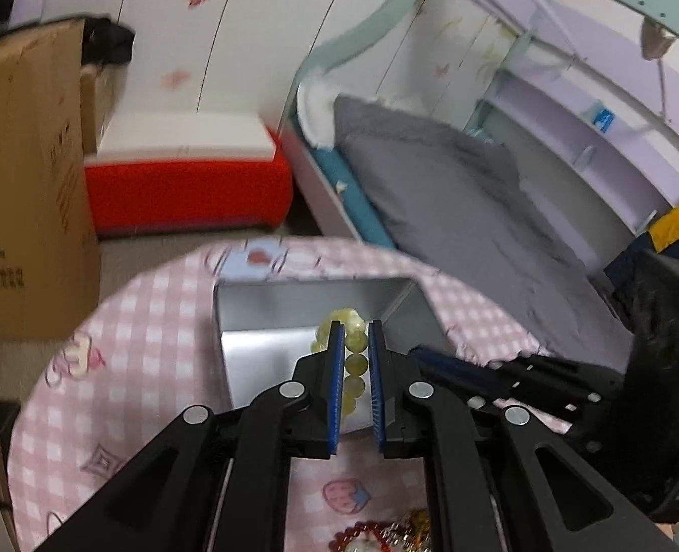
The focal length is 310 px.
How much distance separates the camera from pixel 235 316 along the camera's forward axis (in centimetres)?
19.5

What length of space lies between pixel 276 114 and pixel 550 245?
1270mm

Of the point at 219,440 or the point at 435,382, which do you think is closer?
the point at 219,440

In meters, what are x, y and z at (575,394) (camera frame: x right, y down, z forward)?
(0.122, 0.066, 0.120)

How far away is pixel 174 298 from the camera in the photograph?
8.50 inches

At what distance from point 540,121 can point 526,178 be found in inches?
13.55

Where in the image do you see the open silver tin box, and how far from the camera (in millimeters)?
[273,354], 218 millimeters

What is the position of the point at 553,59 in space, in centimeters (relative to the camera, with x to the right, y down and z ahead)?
(118.4, -118.3, 110.9)

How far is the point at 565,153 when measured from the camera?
117.7 centimetres

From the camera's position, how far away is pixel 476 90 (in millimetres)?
1452

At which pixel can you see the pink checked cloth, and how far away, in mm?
[152,334], 191 mm

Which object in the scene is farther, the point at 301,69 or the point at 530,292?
the point at 301,69

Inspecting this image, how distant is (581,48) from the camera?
91.9 centimetres

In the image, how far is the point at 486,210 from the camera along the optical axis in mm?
1011

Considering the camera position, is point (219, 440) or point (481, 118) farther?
point (481, 118)

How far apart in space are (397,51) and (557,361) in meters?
1.456

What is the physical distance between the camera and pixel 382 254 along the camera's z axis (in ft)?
1.098

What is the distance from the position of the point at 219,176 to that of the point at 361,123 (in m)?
0.538

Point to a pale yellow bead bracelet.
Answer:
(355, 367)

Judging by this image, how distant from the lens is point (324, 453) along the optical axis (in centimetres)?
6.9
